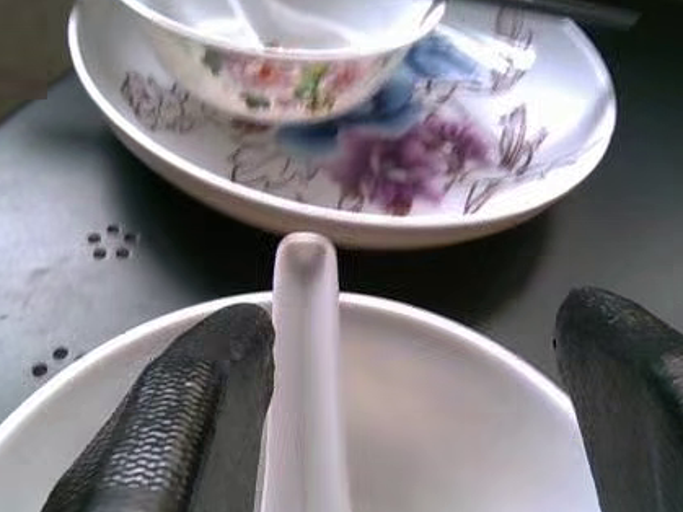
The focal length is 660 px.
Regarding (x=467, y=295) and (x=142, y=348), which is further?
(x=467, y=295)

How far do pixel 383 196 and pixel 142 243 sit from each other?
0.09m

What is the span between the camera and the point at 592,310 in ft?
0.31

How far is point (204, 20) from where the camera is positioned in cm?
25.4

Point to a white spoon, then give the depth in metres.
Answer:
[300,429], 0.140 metres

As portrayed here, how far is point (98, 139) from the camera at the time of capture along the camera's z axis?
0.24 m

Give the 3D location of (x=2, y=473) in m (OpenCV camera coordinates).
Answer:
(-0.063, 0.040, 0.122)

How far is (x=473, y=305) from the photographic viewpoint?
221 mm

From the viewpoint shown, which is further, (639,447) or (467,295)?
(467,295)

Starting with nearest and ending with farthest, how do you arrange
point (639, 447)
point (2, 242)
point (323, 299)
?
point (639, 447) < point (323, 299) < point (2, 242)

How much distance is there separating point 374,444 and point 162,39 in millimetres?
152

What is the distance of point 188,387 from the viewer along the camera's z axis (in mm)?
71

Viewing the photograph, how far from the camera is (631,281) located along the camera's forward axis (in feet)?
0.79

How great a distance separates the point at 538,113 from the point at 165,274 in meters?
0.16

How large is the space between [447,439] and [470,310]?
0.07 m

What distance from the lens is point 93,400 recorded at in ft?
0.44

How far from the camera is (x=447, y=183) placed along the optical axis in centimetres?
25.3

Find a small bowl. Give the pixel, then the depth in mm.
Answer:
[344,28], 266 mm

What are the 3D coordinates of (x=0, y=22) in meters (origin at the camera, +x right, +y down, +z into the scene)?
(-0.237, -0.163, 0.468)
